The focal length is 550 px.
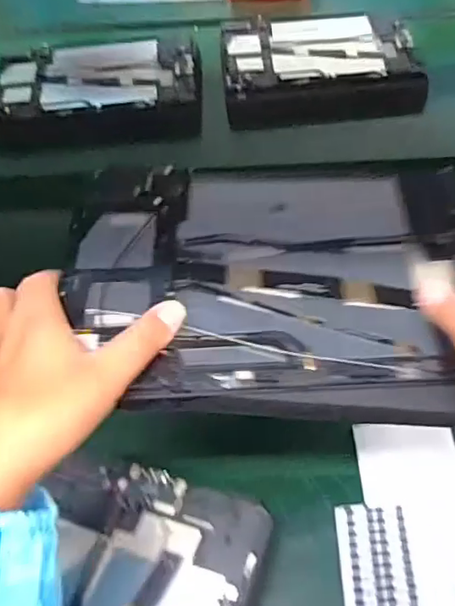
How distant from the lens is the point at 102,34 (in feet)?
2.721

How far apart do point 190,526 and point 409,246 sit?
215 mm

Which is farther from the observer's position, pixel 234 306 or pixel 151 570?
pixel 151 570

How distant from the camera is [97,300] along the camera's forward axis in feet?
1.001

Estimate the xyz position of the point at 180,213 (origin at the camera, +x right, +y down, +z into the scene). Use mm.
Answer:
(-26, -54, 338)

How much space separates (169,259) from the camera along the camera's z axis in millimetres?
318

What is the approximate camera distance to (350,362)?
27.6 centimetres

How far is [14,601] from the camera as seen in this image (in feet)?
0.724

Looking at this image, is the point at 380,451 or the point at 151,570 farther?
the point at 380,451

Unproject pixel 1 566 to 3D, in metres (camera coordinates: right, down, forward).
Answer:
(-0.083, 0.098, 0.220)

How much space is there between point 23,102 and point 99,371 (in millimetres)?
529

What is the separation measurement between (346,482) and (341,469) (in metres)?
0.010

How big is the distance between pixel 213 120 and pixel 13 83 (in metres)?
0.250

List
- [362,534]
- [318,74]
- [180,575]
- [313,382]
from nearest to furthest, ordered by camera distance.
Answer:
[313,382], [180,575], [362,534], [318,74]

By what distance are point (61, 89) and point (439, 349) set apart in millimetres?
592

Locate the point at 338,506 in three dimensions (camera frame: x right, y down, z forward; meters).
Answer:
(0.080, 0.144, 0.385)

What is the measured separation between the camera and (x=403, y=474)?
0.396 meters

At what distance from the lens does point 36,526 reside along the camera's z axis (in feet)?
0.761

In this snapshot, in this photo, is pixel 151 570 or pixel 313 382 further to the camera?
pixel 151 570

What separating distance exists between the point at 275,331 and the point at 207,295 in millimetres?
43

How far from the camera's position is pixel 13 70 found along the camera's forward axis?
736 millimetres

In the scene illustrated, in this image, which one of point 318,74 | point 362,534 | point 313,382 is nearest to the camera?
point 313,382

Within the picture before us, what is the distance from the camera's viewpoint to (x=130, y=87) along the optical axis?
2.227 ft
